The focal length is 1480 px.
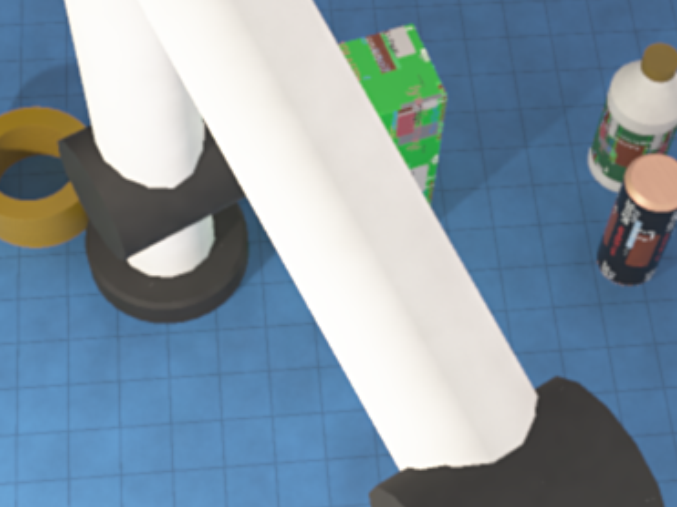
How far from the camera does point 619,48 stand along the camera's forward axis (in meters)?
1.39

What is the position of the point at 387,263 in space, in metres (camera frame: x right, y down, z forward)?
(0.024, 0.005, 0.720)

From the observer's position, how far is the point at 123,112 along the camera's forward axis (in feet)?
3.33

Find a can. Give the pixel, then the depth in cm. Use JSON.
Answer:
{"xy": [643, 219], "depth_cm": 116.8}

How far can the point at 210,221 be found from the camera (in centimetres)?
120.9

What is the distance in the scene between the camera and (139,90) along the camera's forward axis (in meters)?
0.99

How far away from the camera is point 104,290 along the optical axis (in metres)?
1.23

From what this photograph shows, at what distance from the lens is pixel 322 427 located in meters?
1.20

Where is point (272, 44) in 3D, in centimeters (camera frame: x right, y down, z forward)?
(-3.2, -10.3, 73.7)

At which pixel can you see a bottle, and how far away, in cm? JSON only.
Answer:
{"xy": [639, 113], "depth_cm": 121.5}

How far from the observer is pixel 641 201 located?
115.4 cm

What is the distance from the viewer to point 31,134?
1.29m
